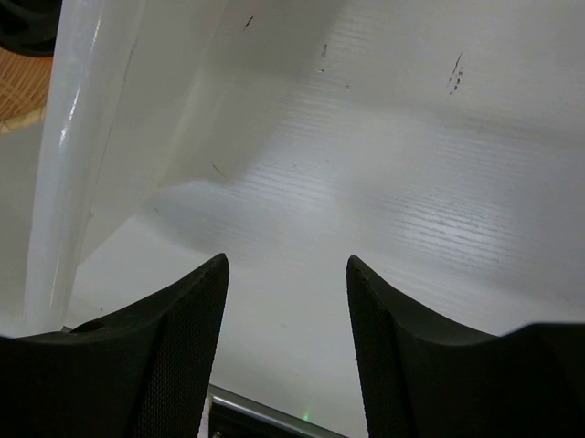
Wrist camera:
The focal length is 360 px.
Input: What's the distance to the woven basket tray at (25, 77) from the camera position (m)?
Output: 0.227 m
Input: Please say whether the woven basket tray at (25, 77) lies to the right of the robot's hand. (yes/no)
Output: no
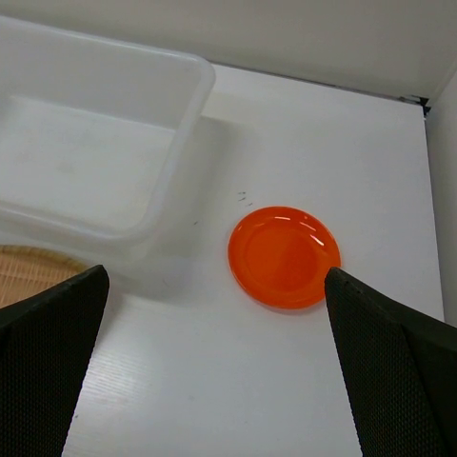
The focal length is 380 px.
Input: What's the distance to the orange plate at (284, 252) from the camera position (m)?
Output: 0.510 m
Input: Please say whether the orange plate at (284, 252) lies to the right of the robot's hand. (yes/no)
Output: yes
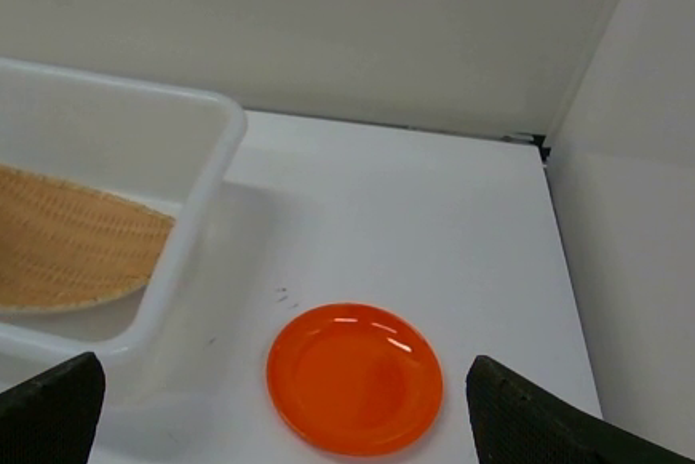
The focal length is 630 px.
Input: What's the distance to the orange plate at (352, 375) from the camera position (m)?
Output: 0.548 m
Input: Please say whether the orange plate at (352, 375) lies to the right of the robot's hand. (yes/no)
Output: yes
